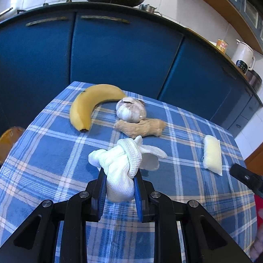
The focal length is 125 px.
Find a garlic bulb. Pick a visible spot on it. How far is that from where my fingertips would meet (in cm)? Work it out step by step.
Where the fingertips would meet: pixel (121, 170), depth ≈ 13.1 cm
Garlic bulb: pixel (131, 109), depth ≈ 20.4 cm
Forward = object depth - fingertip depth = 20.4 - 13.1 = 7.3 cm
Right of the fingertips ≈ 1.7 cm
Down from the fingertips ≈ -8.3 cm
Straight-line distance = sqrt(forward^2 + right^2 + down^2) = sqrt(7.3^2 + 1.7^2 + (-8.3)^2) = 11.2 cm
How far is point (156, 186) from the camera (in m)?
0.15
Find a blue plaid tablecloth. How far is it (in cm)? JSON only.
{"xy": [47, 165], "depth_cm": 13.7}
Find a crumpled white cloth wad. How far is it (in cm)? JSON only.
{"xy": [122, 167], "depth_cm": 10.0}
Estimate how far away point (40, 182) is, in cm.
12.1
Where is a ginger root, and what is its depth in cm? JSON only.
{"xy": [141, 127], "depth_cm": 19.5}
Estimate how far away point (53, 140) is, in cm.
16.4
